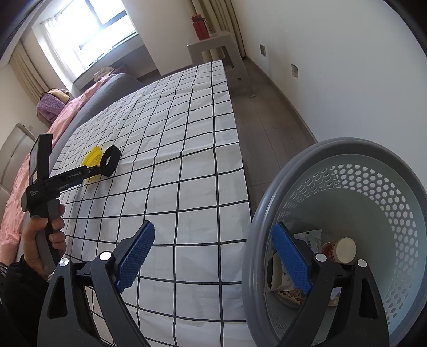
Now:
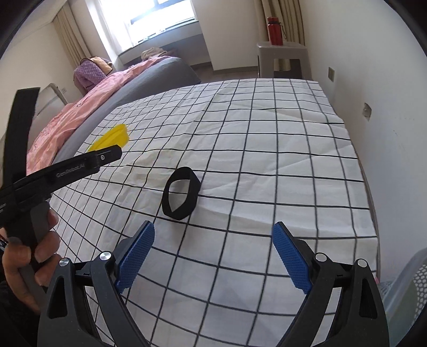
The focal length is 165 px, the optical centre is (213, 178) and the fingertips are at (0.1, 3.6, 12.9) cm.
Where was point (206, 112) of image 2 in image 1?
[131, 111]
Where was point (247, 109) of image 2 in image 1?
[157, 99]
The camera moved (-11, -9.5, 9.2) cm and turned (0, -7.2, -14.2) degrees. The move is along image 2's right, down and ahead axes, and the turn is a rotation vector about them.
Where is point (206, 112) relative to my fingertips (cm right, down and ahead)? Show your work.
Same point in image 1: (131, 111)
Lens distortion: too large to triangulate
Depth ~ 31.7 cm
Right of the camera ~ -1.6 cm
Down from the camera ~ -13.4 cm
Offset = (right, down, depth) - fingertips = (-1.6, -13.4, 31.7) - (0.1, 3.6, 12.9) = (-1.7, -17.0, 18.8) cm
Between the fingers? no
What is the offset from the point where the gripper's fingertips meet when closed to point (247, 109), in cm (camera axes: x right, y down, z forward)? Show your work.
Same point in image 1: (157, 99)
Lens distortion: too large to triangulate
Depth ~ 29.0 cm
Right of the camera ~ 6.5 cm
Down from the camera ~ -13.1 cm
Offset = (right, down, depth) - fingertips = (6.5, -13.1, 29.0) - (0.1, 3.6, 12.9) = (6.4, -16.7, 16.1) cm
Between the fingers? no
